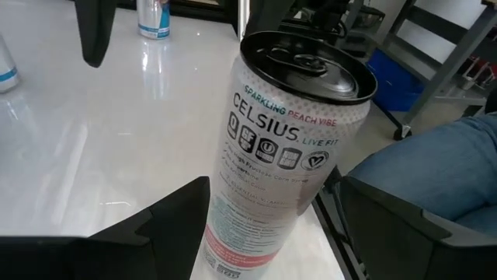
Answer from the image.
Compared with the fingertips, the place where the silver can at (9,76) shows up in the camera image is higher.
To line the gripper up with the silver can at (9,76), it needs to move 27 cm left.
